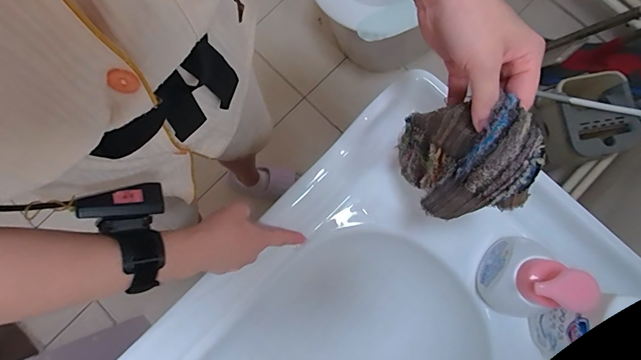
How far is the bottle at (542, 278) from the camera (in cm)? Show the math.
Edges: (487, 248), (591, 311)
Actual size ~ 12.4 cm
Size in pixels = sqrt((591 - 487)**2 + (311 - 248)**2) = 122 px
Focal length ~ 390 px
Distance = focal length * actual size / size in pixels = 390 * 12.4 / 122 = 39.6 cm
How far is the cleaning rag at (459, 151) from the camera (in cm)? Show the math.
Edges: (398, 155), (546, 155)
Actual size ~ 12.2 cm
Size in pixels = 546 - 398 = 148 px
Distance = focal length * actual size / size in pixels = 390 * 12.2 / 148 = 32.1 cm
